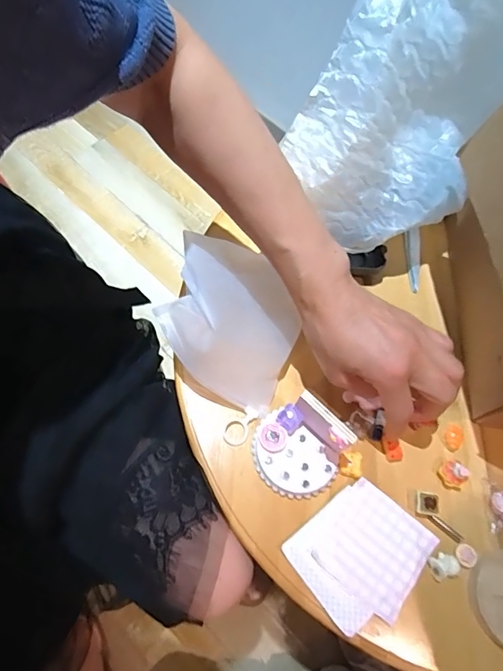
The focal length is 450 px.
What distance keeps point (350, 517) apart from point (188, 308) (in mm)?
222

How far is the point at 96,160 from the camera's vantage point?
1.176 m

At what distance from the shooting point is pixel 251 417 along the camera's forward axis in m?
0.415

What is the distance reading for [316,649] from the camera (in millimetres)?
780

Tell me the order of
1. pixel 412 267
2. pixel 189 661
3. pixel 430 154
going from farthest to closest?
pixel 189 661 → pixel 412 267 → pixel 430 154

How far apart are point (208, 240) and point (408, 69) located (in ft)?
0.731

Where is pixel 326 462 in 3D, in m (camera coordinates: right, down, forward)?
(0.063, 0.108, 0.394)

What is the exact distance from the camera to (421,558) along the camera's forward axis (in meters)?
0.379

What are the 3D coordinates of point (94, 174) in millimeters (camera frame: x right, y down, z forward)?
(-415, -424, 1146)

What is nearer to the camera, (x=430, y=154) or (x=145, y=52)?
(x=145, y=52)

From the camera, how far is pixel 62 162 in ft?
3.742

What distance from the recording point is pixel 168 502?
1.245ft

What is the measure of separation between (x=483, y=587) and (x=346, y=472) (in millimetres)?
130

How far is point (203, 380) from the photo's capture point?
0.396 m

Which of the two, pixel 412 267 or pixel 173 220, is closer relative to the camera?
pixel 412 267

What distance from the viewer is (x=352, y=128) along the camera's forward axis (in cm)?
38.0

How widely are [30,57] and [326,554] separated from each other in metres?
0.389

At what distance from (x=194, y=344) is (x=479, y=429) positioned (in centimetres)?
27.8

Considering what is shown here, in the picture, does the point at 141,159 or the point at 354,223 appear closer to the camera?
the point at 354,223

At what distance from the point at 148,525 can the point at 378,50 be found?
0.427 m

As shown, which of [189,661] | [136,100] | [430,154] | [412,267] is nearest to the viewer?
[136,100]

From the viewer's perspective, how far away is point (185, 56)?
30.3 centimetres

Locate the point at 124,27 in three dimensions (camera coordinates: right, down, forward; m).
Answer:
(-0.075, -0.179, 0.251)
